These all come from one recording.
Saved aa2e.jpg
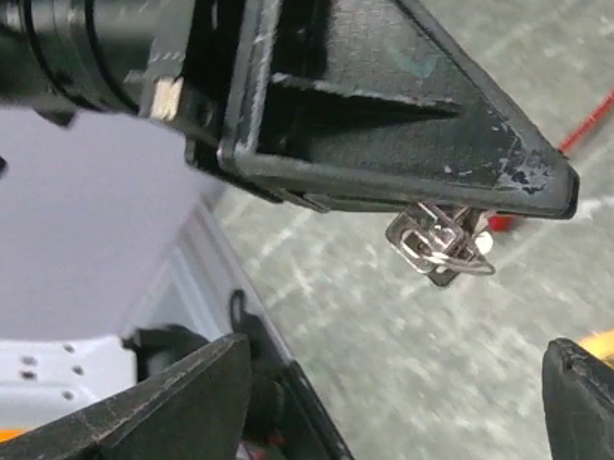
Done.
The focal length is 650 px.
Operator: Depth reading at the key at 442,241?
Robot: 17.0cm.
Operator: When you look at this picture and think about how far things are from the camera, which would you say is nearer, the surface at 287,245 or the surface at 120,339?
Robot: The surface at 120,339.
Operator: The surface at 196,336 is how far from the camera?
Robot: 53.4cm.
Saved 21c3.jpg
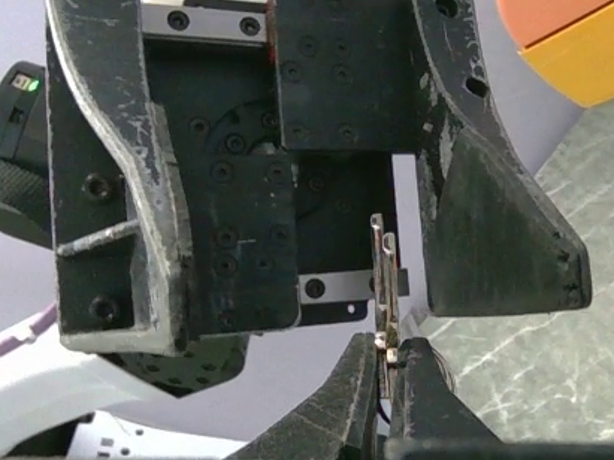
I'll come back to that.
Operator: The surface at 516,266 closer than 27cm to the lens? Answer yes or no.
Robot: Yes.
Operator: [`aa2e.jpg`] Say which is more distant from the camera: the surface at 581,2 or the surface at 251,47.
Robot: The surface at 581,2.
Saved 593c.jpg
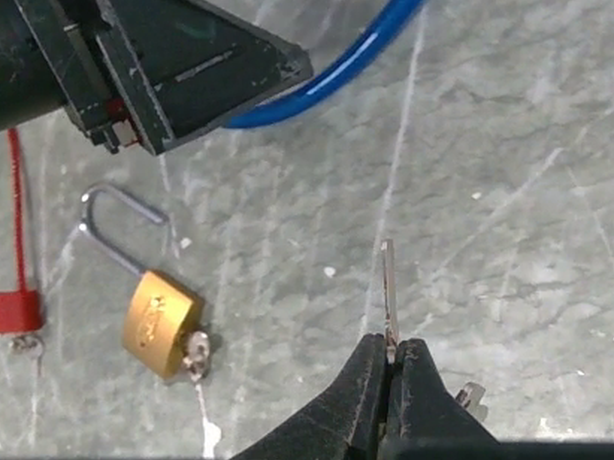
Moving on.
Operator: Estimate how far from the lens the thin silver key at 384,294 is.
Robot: 34.9cm.
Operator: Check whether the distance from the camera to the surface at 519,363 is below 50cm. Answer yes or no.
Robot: Yes.
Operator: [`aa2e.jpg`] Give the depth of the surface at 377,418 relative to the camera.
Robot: 49.9cm.
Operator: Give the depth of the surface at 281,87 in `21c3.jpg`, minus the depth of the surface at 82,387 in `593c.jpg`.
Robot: -31.7cm.
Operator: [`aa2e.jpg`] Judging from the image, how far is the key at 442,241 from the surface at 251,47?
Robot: 6.9cm.
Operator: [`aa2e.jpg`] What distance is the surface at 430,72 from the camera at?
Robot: 16.3cm.
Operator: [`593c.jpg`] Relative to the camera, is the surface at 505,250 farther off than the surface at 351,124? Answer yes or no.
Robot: No.
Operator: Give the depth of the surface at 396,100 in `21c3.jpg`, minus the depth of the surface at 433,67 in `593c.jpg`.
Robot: -12.7cm.
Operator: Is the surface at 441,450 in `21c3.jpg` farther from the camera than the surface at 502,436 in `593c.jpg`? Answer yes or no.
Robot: No.
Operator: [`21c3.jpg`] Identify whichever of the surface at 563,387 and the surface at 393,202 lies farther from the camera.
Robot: The surface at 563,387.
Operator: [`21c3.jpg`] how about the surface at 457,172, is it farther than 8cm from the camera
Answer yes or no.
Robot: Yes.
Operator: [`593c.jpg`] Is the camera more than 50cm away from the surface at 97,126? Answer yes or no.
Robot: No.
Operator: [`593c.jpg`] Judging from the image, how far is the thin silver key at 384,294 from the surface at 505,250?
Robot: 7.4cm.
